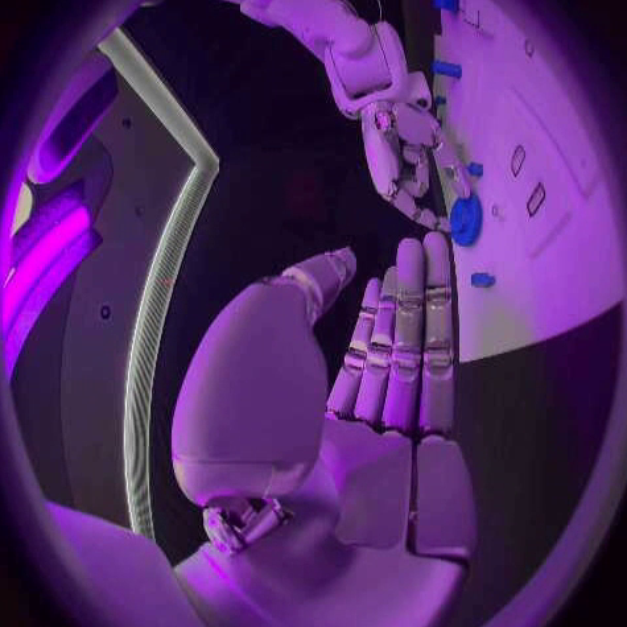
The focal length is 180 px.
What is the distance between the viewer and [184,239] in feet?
4.072

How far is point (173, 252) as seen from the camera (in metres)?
1.161

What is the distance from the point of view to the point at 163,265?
3.563ft

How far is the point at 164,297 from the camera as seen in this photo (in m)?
1.054

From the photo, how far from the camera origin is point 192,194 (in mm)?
1361

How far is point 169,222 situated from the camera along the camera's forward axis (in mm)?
1174
